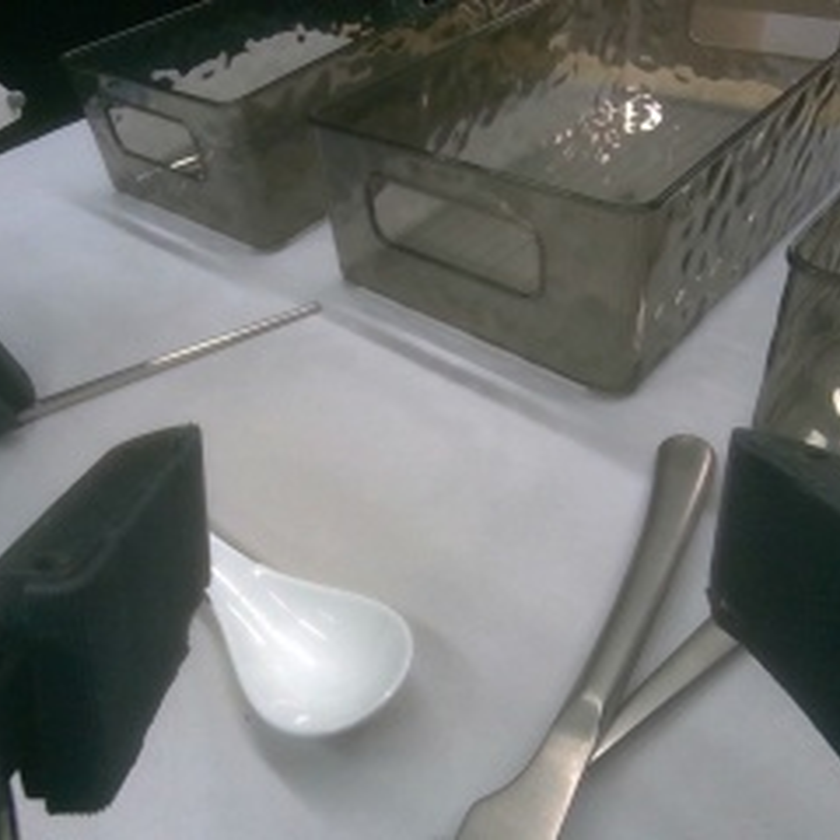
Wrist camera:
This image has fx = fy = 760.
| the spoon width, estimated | 41 mm |
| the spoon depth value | 219 mm |
